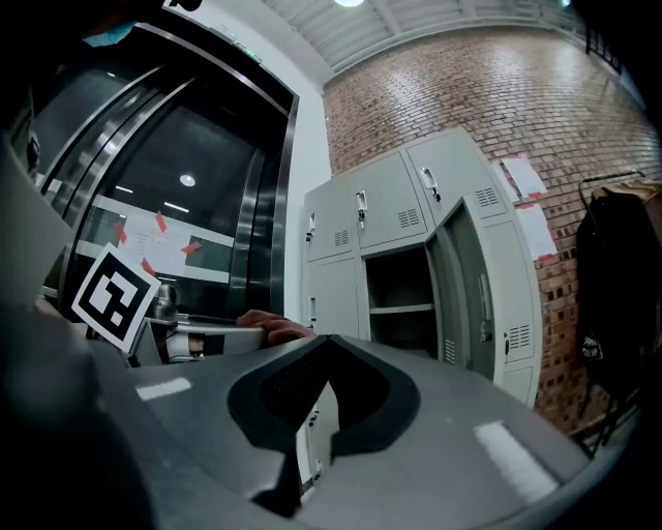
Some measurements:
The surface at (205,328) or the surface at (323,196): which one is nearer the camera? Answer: surface at (205,328)
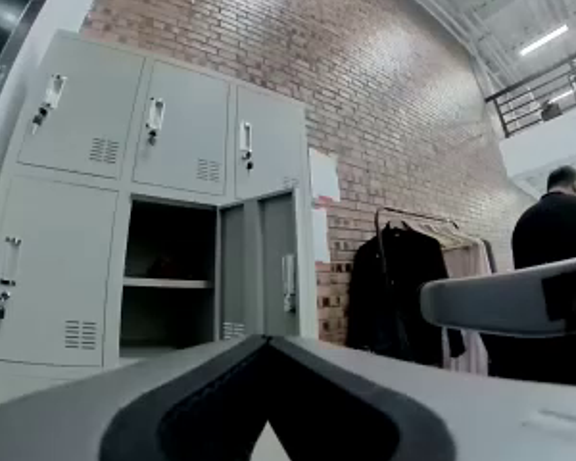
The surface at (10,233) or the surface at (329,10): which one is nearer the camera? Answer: surface at (10,233)
